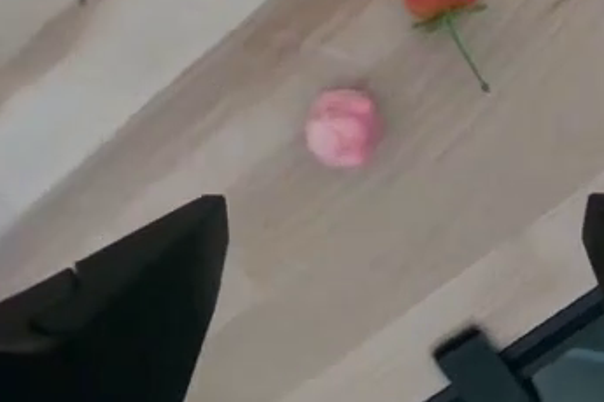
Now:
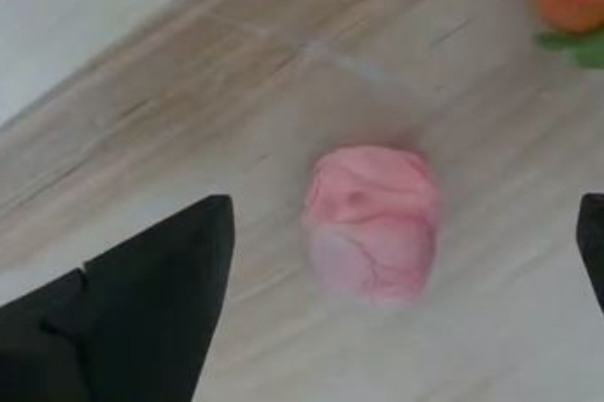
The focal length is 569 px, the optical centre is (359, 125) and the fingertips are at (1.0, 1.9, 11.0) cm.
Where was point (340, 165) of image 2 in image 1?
[324, 98]
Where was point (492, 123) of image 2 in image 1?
[406, 73]
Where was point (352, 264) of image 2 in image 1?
[330, 140]
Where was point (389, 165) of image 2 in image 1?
[348, 95]
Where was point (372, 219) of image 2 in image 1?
[338, 117]
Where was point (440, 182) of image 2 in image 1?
[381, 108]
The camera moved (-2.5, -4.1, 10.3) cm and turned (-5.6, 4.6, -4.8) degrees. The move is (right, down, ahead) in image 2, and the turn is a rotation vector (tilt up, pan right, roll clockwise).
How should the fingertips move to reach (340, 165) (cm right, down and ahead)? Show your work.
Match in image 1: (324, 98)
Lens distortion: small
With the camera's turn undone = (324, 98) rotated by (5.6, -4.6, 4.8) degrees = (282, 37)
Disparity in y = 37 - 165 = -128 px
Pixels from centre = 37 - 125 = -88 px
Depth = (focal length × move down - pixels from centre × move ahead) / disparity = (569 × (-4.1) - (-88) × 10.3) / (-128) = (-2332.9 - (-906.4)) / (-128) = -1426.5 / (-128) = 11.1 cm
Right of the camera = (x - centre x) × depth / focal length = (340 - 359) × 11.1 / 569 = -0.4 cm
Down from the camera = (y - centre y) × depth / focal length = (165 - 125) × 11.1 / 569 = 0.8 cm
Offset = (right, down, depth) - fingertips = (-0.4, 0.8, 11.1) - (1.0, 1.9, 11.0) = (-1.4, -1.1, 0.1) cm
Between the fingers? maybe
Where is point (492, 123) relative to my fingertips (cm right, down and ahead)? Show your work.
Match in image 1: (406, 73)
Lens distortion: small
With the camera's turn undone = (406, 73) rotated by (5.6, -4.6, 4.8) degrees = (367, 19)
Disparity in x = 367 - 492 = -125 px
Pixels from centre = 367 - 359 = 8 px
Depth = (focal length × move right - pixels from centre × move ahead) / disparity = (569 × (-2.5) - 8 × 10.3) / (-125) = (-1422.5 - 82.4) / (-125) = -1504.9 / (-125) = 12.0 cm
Right of the camera = (x - centre x) × depth / focal length = (492 - 359) × 12.0 / 569 = 2.8 cm
Down from the camera = (y - centre y) × depth / focal length = (123 - 125) × 12.0 / 569 = 0.0 cm
Offset = (right, down, depth) - fingertips = (2.8, 0.0, 12.0) - (1.0, 1.9, 11.0) = (1.8, -1.9, 1.0) cm
Between the fingers? no
